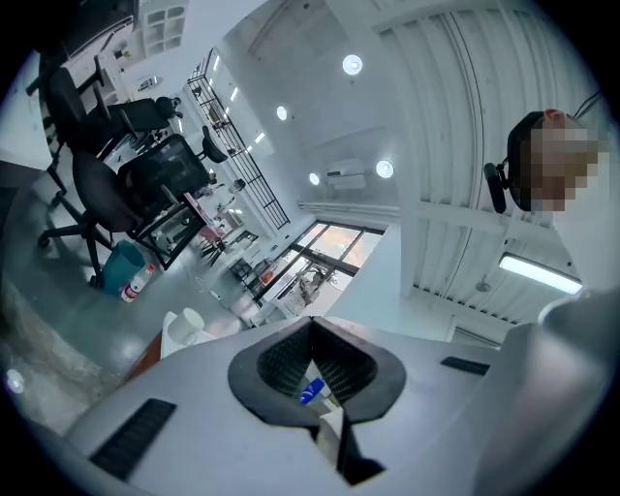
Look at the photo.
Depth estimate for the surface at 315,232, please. About 6.601m.
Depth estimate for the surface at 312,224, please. About 7.202m.
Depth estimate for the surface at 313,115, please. About 4.551m.
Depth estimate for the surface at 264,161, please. About 6.011m.
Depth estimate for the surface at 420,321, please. About 2.340m.
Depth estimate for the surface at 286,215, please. About 7.343m.
